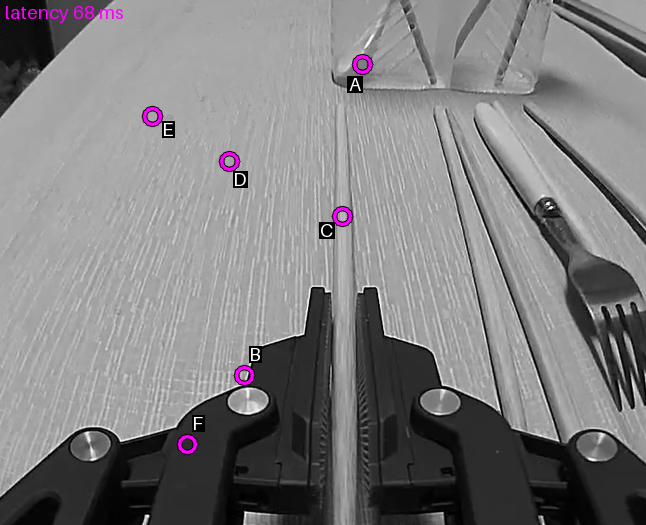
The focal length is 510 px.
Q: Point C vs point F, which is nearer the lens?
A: point F
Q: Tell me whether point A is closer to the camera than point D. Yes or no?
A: no
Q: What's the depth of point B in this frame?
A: ~14.9 centimetres
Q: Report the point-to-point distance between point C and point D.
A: ~7.0 centimetres
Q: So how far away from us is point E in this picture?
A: ~27.4 centimetres
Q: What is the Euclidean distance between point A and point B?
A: ~22.2 centimetres
